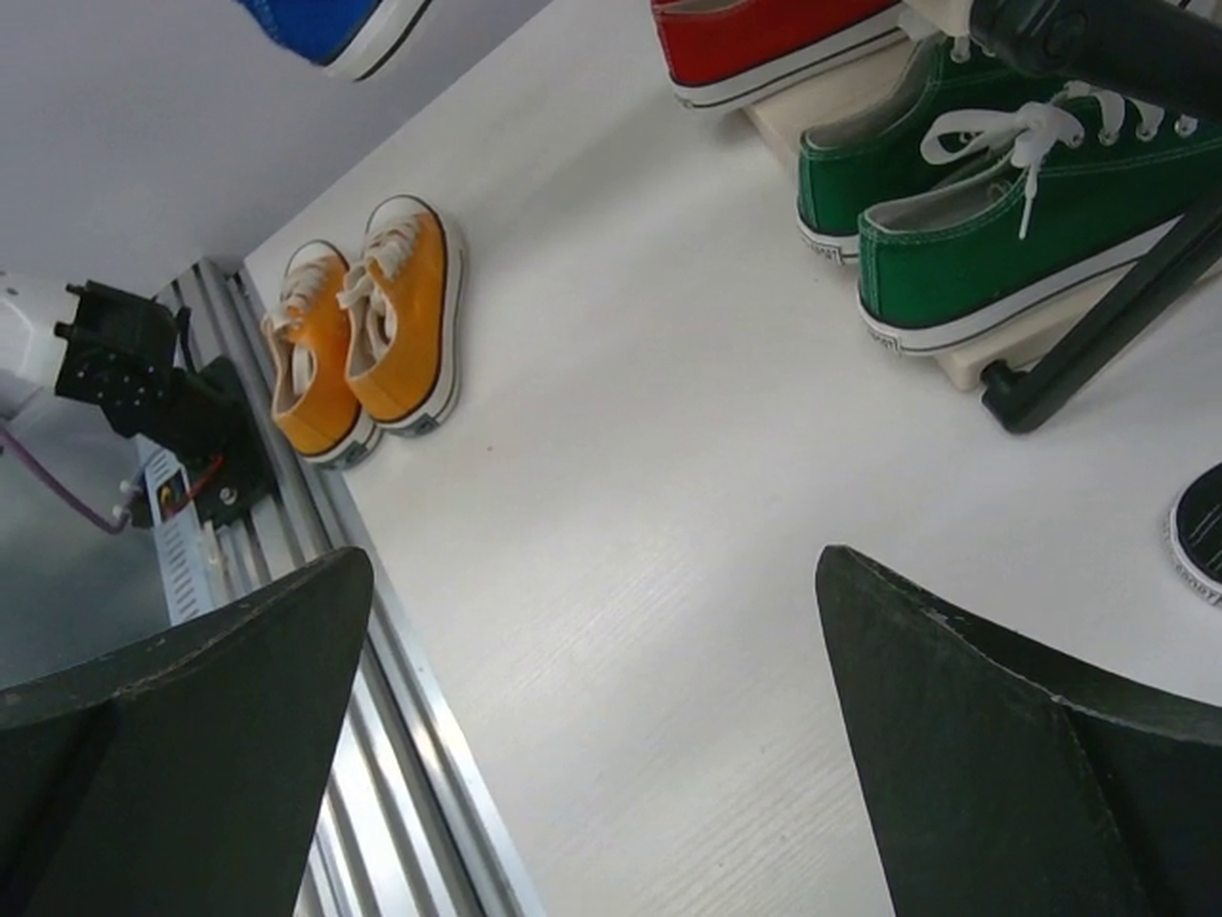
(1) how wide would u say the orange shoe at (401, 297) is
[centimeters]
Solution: 7.8cm
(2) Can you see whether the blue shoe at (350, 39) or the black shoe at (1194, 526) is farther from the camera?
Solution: The blue shoe
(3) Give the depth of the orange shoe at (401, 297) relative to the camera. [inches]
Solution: 21.7in
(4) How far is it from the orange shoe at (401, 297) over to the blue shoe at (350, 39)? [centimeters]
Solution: 21.4cm
